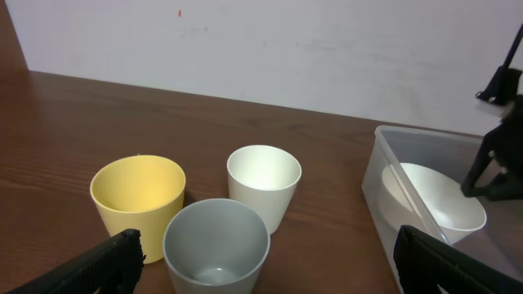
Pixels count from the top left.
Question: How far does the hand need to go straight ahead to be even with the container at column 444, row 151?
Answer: 0.251m

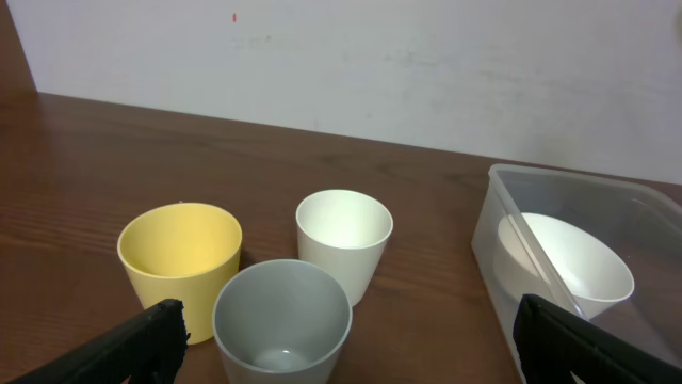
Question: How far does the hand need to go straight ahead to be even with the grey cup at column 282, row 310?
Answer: 0.109m

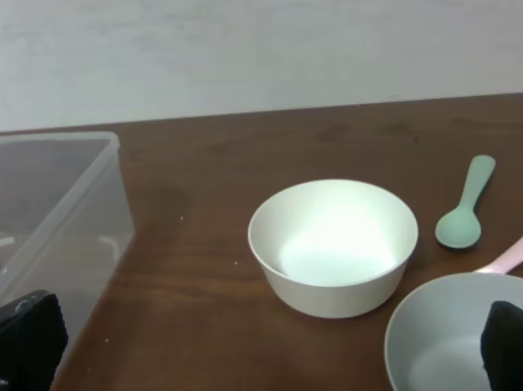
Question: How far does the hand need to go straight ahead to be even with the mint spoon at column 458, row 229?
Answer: 0.224m

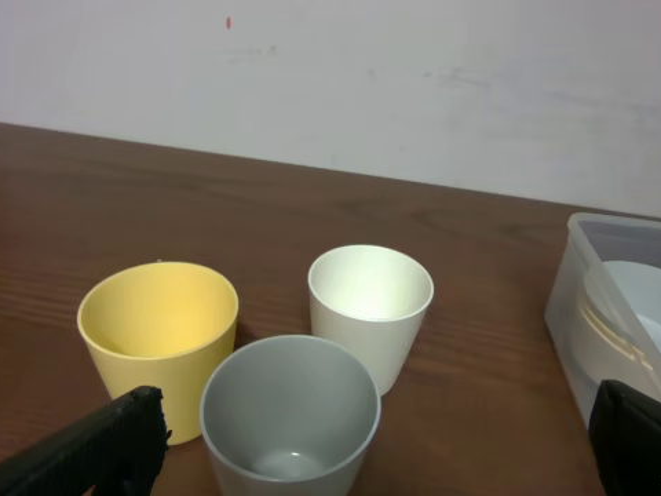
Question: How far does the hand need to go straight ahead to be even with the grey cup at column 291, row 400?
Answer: 0.109m

